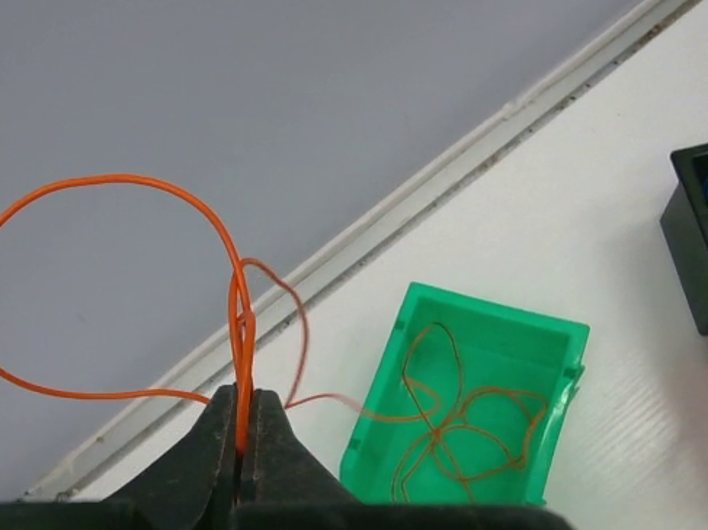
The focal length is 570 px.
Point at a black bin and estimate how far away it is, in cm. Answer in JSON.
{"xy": [698, 212], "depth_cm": 36.3}
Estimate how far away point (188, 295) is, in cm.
48.4
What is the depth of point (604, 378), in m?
0.417
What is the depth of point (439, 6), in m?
0.400
